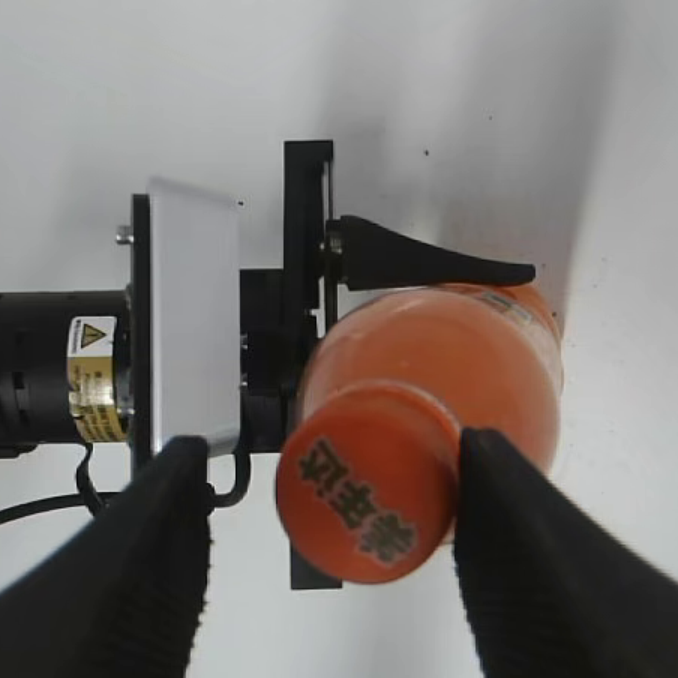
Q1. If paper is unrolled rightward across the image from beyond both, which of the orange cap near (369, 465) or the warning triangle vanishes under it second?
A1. the orange cap

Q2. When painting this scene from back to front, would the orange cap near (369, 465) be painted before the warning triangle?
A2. no

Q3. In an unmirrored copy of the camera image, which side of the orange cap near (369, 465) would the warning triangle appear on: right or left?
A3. left

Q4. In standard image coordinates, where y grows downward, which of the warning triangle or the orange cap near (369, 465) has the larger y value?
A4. the orange cap

